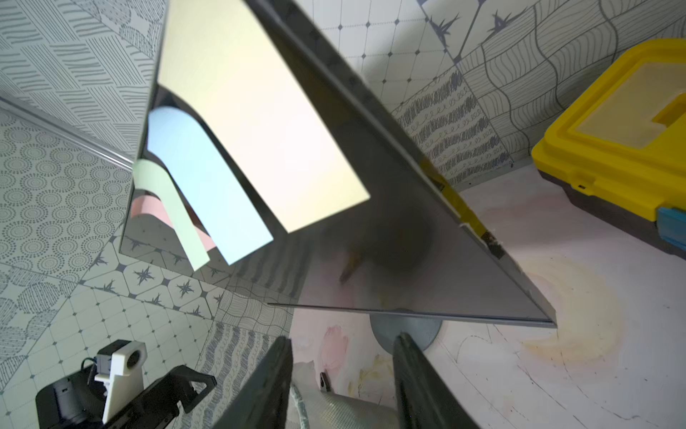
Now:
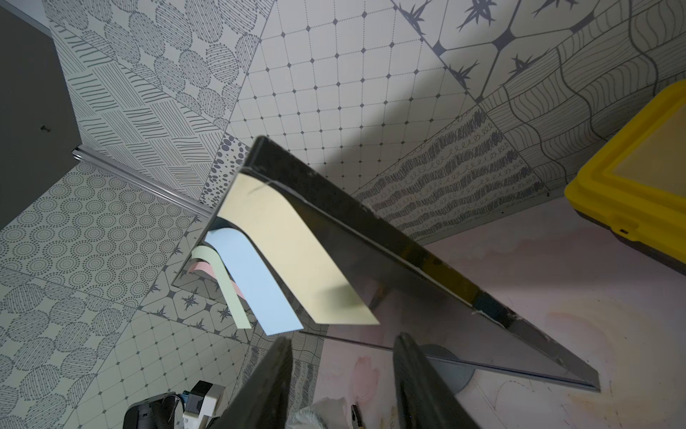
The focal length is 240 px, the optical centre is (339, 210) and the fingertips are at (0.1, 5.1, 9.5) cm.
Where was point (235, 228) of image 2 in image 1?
[184, 108]
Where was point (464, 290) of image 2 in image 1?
[453, 201]
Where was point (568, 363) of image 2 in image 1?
[535, 296]
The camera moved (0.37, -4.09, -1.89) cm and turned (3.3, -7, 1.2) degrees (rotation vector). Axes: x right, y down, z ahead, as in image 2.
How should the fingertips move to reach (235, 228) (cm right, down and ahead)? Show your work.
Match in image 1: (184, 108)
Lens distortion: small
Without the rotation = (184, 108) rotated by (-3.3, 7, -1.2) degrees = (224, 133)
Shift in y = 133 - 228 = -95 px
Pixels from centre = 133 - 210 = -77 px
Depth = (focal length * move down - pixels from centre * move ahead) / shift = (240 * (-4.09) - (-77) * (-1.89)) / (-95) = (-981.6 - 145.53) / (-95) = -1127.13 / (-95) = 11.9 cm
Right of the camera = (x - centre x) * depth / focal length = (235 - 339) * 11.9 / 240 = -5.2 cm
Down from the camera = (y - centre y) * depth / focal length = (228 - 210) * 11.9 / 240 = 0.9 cm
Offset = (right, down, depth) - fingertips = (-5.2, 0.9, 11.9) - (0.1, 5.1, 9.5) = (-5.3, -4.2, 2.4) cm
Between the fingers? no
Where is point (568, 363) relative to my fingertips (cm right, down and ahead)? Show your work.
Match in image 1: (535, 296)
Lens distortion: small, but non-square pixels can throw off triangulation
Depth ≈ 20.0 cm
Right of the camera ≈ 19.1 cm
Down from the camera ≈ 11.9 cm
Offset = (right, down, depth) - fingertips = (19.1, 11.9, 20.0) - (0.1, 5.1, 9.5) = (19.0, 6.8, 10.5) cm
Between the fingers? no
